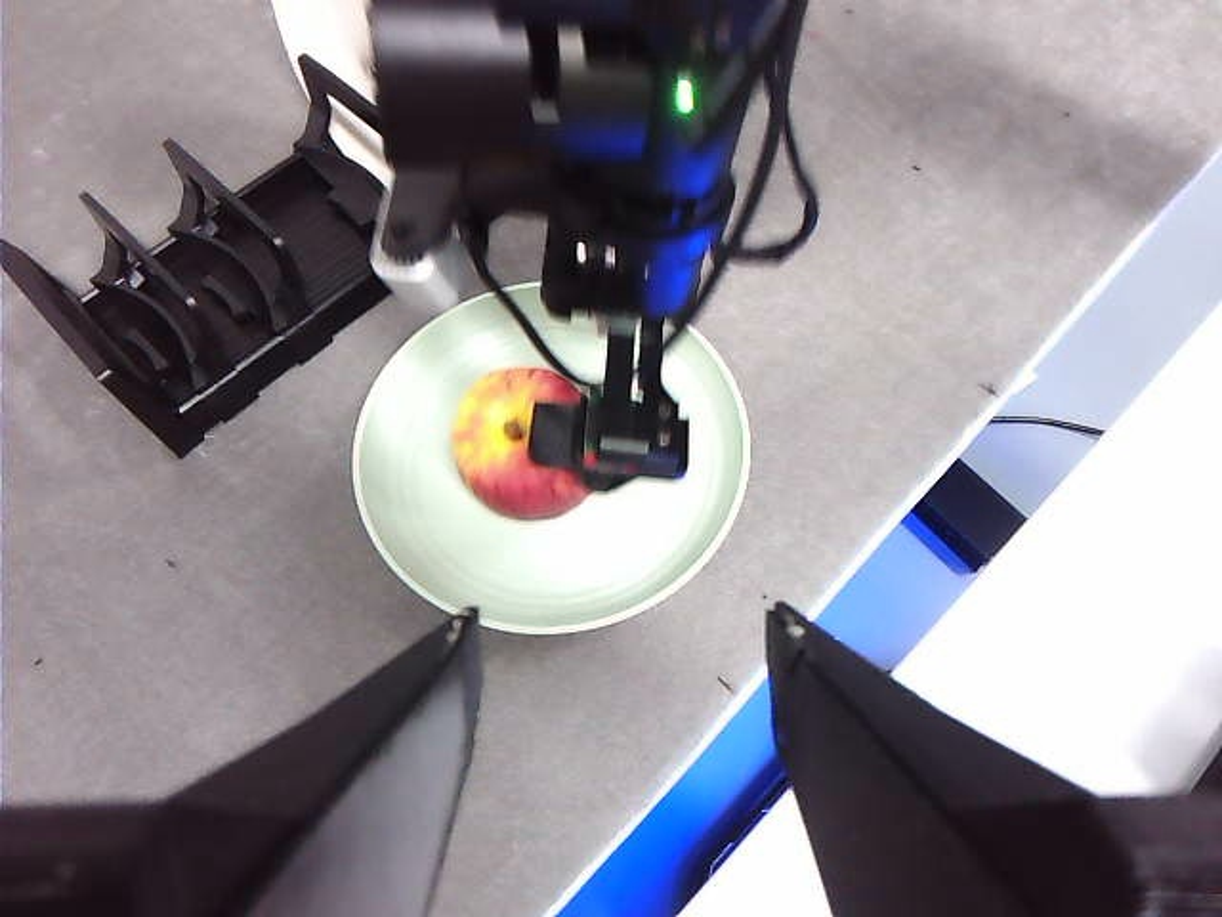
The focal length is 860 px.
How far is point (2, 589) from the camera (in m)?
0.439
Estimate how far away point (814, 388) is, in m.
0.479
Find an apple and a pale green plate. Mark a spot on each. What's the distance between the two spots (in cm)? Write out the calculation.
Apple: pixel (489, 438), depth ≈ 39.0 cm
Pale green plate: pixel (587, 568), depth ≈ 43.0 cm
Gap across the image ≈ 7.6 cm
Depth gap = 43.0 − 39.0 = 4.0 cm
Total distance = √(gap across the image² + depth gap²) = √(7.6² + 4.0²) = 8.6 cm
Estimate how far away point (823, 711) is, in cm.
10.3
